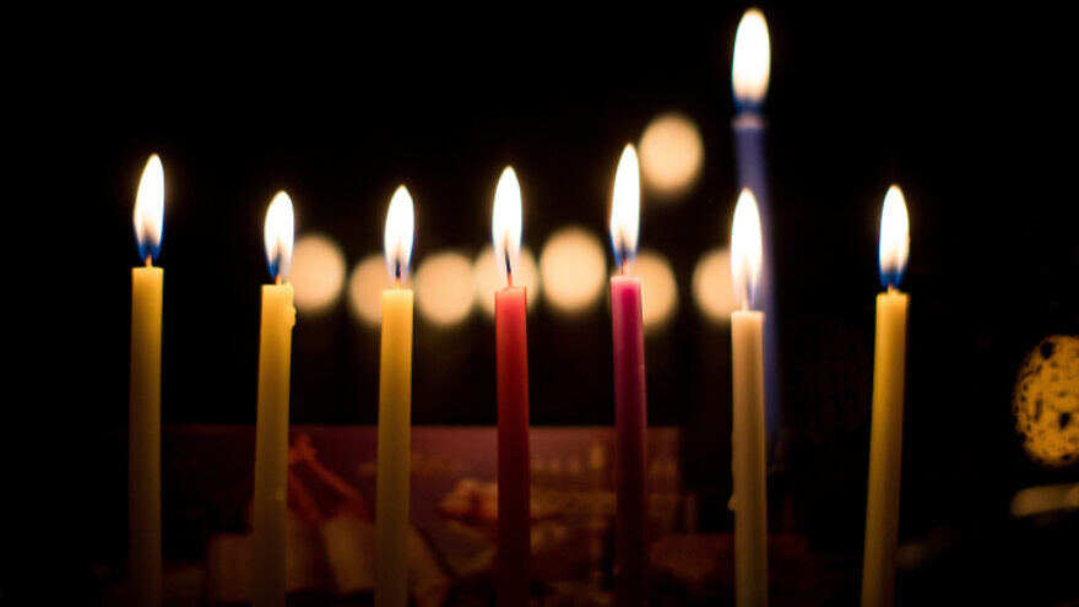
Measure the tall blue candle @ 757,182 for me, longest side.

around 11.5 cm

